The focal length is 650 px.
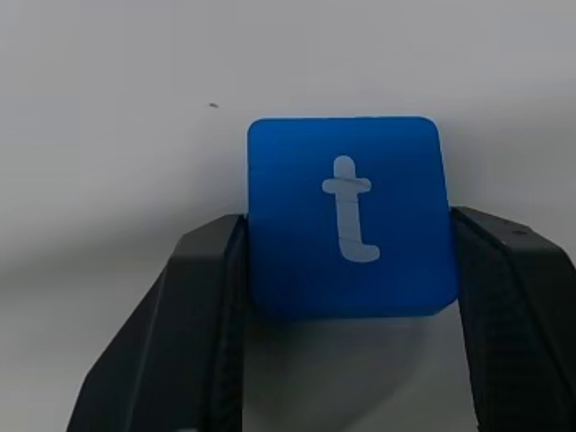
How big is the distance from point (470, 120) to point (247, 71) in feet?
0.144

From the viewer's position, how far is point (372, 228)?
0.320 ft

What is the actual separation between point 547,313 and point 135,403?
0.142ft

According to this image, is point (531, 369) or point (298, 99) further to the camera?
point (298, 99)

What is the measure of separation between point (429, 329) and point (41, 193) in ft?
0.229

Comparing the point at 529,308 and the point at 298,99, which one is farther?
the point at 298,99

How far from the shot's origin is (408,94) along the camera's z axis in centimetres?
12.6

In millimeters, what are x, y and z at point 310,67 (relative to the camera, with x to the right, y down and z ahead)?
(4, -29, 125)

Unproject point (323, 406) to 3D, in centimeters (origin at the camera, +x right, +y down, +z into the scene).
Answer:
(0.6, 3.0, 10.4)

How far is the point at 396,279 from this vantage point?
9.6 cm

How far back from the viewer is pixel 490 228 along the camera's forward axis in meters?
0.088

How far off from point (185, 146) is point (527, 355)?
0.070 metres

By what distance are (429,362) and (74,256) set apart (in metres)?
0.062

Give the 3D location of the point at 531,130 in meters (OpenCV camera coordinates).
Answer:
(0.046, -0.016, 0.122)

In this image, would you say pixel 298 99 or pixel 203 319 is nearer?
pixel 203 319

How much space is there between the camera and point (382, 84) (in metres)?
0.126

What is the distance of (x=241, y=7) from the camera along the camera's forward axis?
0.128 meters

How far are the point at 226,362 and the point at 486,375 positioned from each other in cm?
3.4

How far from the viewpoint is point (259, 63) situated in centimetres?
12.4

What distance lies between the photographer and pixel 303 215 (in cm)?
9.7

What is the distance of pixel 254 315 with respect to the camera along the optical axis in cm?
11.1
